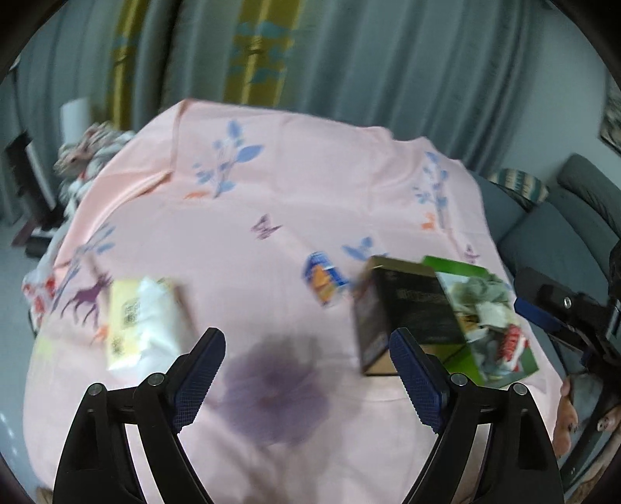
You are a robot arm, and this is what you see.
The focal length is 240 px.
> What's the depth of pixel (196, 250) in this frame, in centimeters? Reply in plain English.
Measured from the camera, pixel (196, 250) is 37.7cm away.
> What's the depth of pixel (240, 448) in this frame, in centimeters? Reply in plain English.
Measured from the camera, pixel (240, 448) is 18.8cm away.
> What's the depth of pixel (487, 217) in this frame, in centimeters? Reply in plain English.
Measured from the camera, pixel (487, 217) is 72.4cm away.
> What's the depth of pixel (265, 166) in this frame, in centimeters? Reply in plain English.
Measured from the camera, pixel (265, 166) is 53.0cm away.
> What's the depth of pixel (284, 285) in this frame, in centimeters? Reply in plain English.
Measured from the camera, pixel (284, 285) is 37.4cm away.
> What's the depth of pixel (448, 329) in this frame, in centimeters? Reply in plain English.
Measured from the camera, pixel (448, 329) is 25.2cm away.
